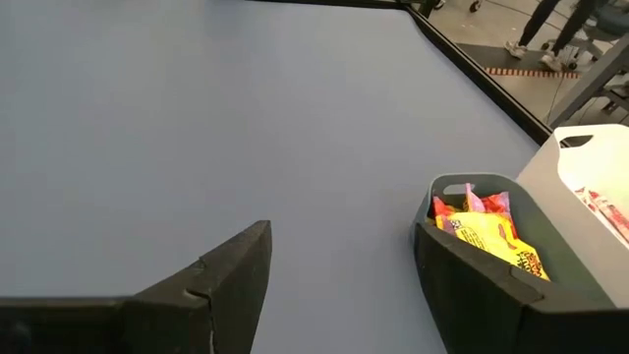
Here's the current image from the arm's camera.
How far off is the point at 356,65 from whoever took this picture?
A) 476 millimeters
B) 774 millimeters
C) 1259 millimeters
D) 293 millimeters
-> A) 476 millimeters
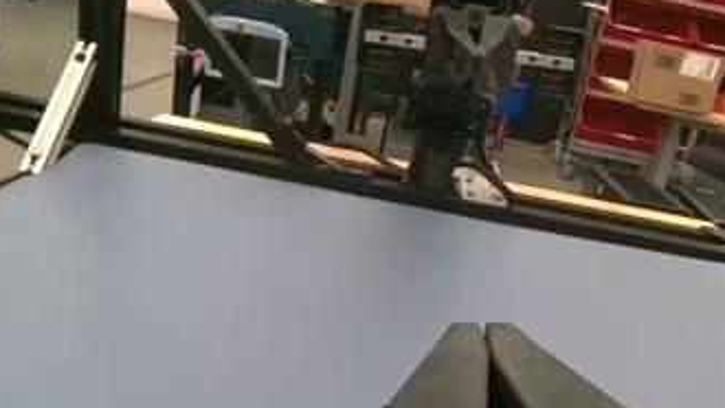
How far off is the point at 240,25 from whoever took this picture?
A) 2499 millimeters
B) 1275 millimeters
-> A) 2499 millimeters
